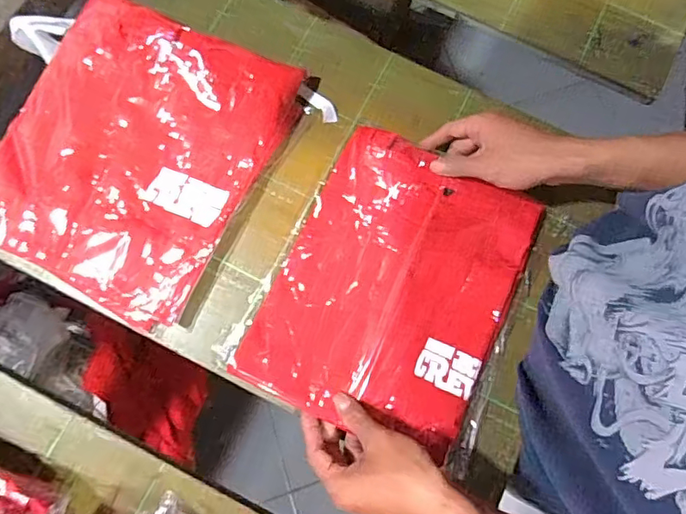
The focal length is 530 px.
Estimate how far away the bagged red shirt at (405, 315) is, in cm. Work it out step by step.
Edges: (431, 155), (307, 413)
Physical span ≈ 29.1 cm
Span in the image = √((431 − 307)² + (413 − 155)²) = 286 px
Distance from the camera = focal length × physical span / span in the image = 530 × 29.1 / 286 = 53.9 cm
